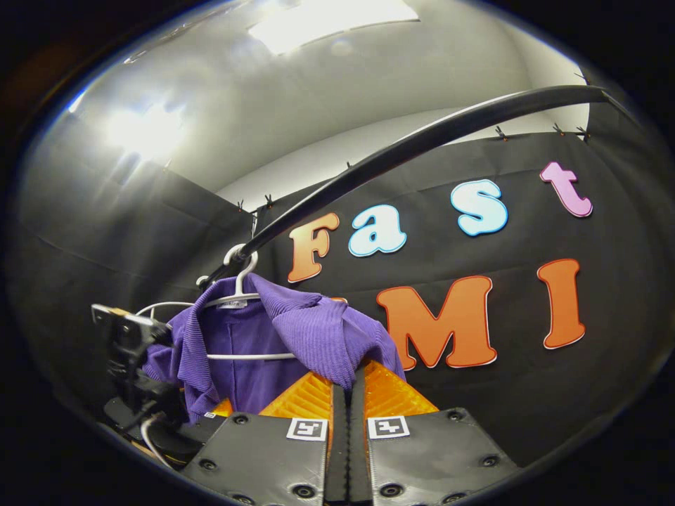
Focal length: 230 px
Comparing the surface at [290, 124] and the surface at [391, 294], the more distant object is the surface at [290, 124].
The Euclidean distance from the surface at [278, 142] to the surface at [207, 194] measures 1.235 metres.
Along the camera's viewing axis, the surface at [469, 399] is 0.441 metres out.
